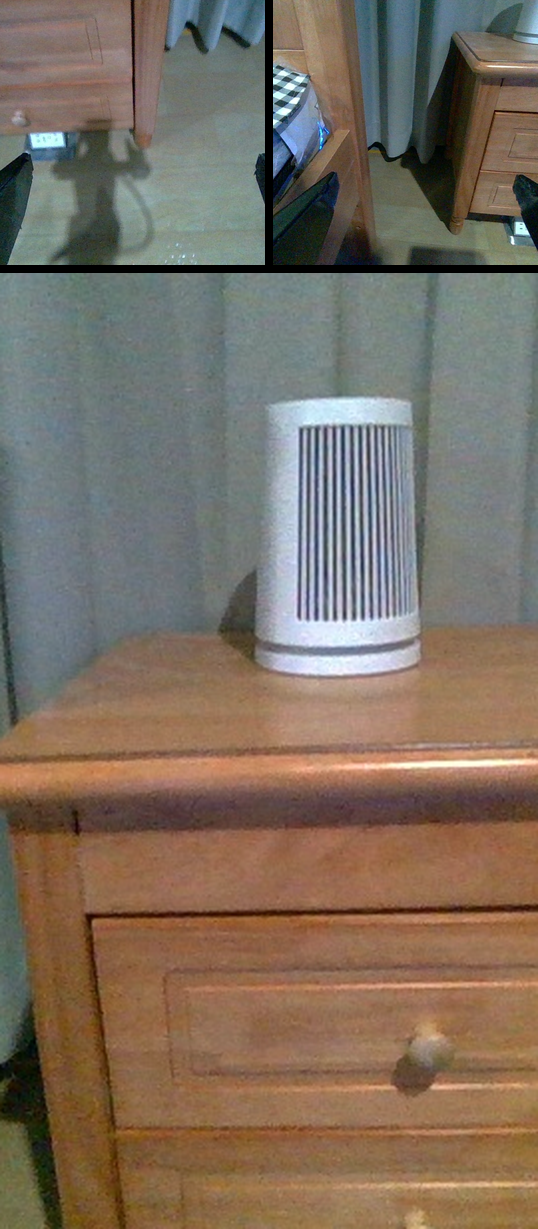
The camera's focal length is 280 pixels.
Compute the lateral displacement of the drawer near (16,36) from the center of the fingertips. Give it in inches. Left: 4.9 inches.
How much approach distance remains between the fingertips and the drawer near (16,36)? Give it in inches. Around 9.0 inches.
